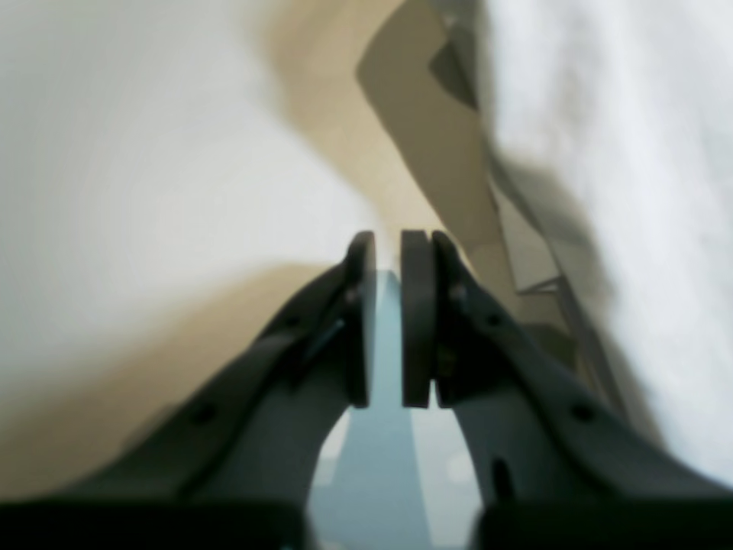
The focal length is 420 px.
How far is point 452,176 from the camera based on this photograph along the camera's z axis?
0.143 metres

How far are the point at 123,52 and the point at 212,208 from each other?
5.9 centimetres

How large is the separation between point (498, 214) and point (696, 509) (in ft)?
0.371

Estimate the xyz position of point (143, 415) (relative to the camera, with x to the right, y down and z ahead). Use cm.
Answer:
(-7.0, 4.4, 13.6)

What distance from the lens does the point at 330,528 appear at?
0.135 metres

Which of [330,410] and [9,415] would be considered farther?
[9,415]

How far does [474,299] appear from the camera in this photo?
0.091 m

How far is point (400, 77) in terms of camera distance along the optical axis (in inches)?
5.68

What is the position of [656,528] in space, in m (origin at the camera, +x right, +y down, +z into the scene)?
(0.027, 0.024, 0.036)

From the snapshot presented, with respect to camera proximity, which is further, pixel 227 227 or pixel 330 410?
pixel 227 227

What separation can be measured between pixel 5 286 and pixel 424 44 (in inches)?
6.23

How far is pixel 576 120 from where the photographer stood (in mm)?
111

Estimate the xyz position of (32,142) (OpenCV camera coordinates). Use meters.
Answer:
(-0.106, -0.042, 0.140)

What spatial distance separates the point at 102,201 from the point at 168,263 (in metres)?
0.029

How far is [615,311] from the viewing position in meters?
0.111

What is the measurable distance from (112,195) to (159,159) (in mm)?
19

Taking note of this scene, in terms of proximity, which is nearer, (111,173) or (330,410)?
(330,410)

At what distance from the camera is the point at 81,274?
5.45 inches

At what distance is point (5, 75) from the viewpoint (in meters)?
0.141

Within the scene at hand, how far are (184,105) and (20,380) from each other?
101mm

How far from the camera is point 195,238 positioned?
0.140 meters
